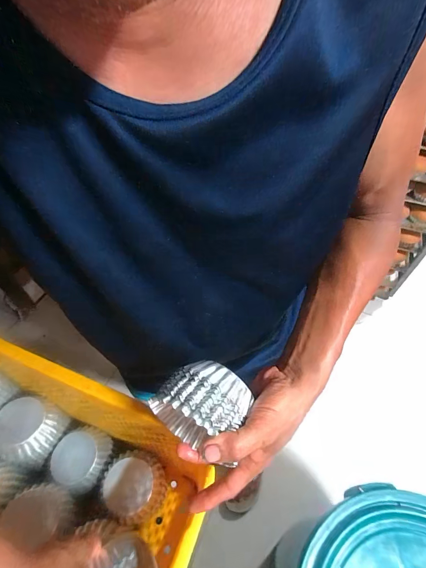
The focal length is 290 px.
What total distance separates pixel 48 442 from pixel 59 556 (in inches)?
10.50

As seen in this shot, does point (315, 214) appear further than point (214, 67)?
Yes

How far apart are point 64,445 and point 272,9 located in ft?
2.048

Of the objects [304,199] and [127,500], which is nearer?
[304,199]

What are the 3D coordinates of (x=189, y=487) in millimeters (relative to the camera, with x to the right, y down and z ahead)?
(-44, 389, 560)

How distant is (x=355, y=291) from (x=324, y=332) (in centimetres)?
5.7

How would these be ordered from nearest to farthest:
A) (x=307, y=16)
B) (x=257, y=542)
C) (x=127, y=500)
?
(x=307, y=16) → (x=127, y=500) → (x=257, y=542)

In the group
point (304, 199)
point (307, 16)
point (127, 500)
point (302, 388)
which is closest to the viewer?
point (307, 16)

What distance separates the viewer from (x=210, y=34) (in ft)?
0.482

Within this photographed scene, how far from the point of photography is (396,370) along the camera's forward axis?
1.653 meters

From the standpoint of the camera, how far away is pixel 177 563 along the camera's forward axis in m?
0.295

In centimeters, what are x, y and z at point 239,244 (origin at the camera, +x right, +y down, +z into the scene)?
(2.3, -3.5, 25.5)

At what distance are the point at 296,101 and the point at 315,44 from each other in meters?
0.026

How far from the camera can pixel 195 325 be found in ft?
1.059

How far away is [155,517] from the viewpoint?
0.545 meters

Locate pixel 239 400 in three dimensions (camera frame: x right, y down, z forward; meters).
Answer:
(0.026, 0.111, 0.280)

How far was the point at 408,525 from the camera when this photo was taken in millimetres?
544

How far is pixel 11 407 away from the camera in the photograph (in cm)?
49.1

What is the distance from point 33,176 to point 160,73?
9.8cm

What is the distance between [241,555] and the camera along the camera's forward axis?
0.885 meters

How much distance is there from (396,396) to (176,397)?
1676 mm

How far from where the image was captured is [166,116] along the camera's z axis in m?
0.163
